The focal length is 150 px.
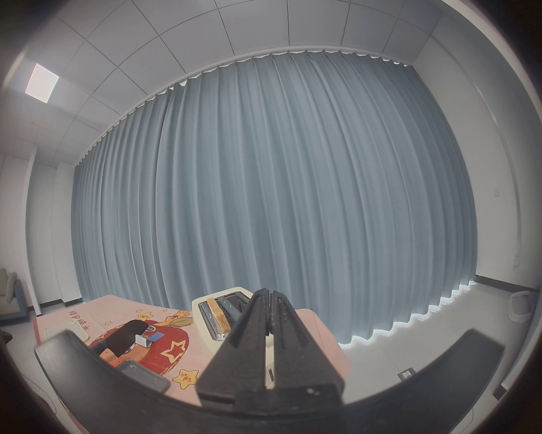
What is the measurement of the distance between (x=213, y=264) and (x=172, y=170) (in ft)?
2.853

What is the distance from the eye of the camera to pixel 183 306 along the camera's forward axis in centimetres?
100.6

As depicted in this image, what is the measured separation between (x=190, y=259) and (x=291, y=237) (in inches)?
31.43

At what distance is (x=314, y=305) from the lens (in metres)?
0.929

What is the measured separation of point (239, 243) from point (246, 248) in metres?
0.059

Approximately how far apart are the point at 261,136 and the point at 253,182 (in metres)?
0.378

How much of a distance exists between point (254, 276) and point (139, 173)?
1452 mm

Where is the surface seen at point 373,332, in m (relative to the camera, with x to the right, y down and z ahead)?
(0.849, 0.960, 0.849)

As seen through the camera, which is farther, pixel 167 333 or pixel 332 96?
pixel 332 96

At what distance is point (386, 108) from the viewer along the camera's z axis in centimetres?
91.7

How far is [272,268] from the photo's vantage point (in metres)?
0.976

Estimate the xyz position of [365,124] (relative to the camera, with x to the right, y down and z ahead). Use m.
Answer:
(0.764, -0.745, 0.939)

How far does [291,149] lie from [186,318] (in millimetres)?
1135

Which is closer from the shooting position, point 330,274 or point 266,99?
point 330,274

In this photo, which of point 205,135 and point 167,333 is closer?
point 167,333

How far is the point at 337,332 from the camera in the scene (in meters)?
0.890

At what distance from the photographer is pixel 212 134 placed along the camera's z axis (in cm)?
105.9

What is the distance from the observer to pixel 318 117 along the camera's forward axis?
976 mm

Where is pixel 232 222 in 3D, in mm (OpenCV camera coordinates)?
(-266, 42, 994)

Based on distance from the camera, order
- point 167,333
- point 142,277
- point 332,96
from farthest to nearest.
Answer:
point 142,277 > point 332,96 > point 167,333

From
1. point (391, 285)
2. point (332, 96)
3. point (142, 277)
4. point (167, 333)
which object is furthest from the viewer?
point (142, 277)

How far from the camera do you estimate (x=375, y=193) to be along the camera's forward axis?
0.923 meters

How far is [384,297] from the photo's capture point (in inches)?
33.99
